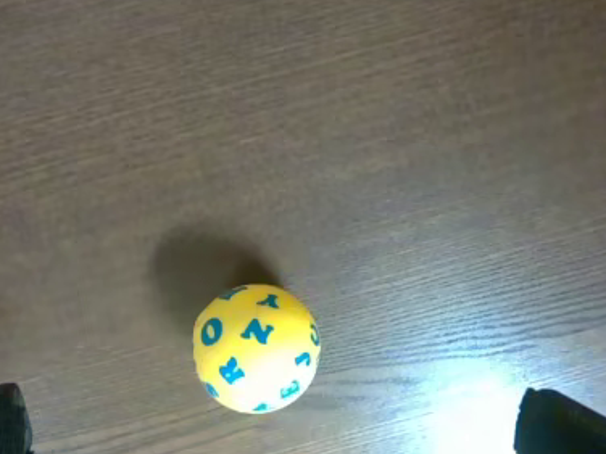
- width (the yellow ball) (centimetres): 6.2
- distance from camera to the yellow ball (centimetres): 24.7
